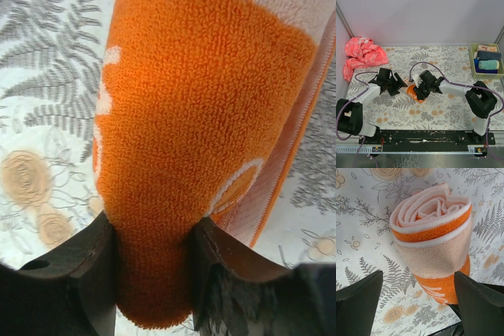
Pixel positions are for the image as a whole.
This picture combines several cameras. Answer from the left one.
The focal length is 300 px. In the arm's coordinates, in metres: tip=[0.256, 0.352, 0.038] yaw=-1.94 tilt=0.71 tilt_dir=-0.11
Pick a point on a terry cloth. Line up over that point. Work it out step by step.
Terry cloth: pixel (193, 105)
Where the gripper would land: (154, 207)
Error right in the image ~ 0.022 m
Error up in the image ~ 0.047 m
Image right, in the arm's axes = (cos(yaw), sin(yaw)) = (cos(-1.94), sin(-1.94)) = (-0.361, -0.933)
Image up, in the arm's axes = (-sin(yaw), cos(yaw)) = (0.933, -0.361)
Move = error right * image right + error up * image up = 0.022 * (-0.361, -0.933) + 0.047 * (0.933, -0.361) = (0.036, -0.037) m
New position = tip + move = (0.256, 0.352) + (0.036, -0.037) = (0.292, 0.315) m
Length of the move = sqrt(0.036**2 + (-0.037)**2) = 0.052 m
Lined up before moving (within 0.02 m)? 0.052 >= 0.02, so no
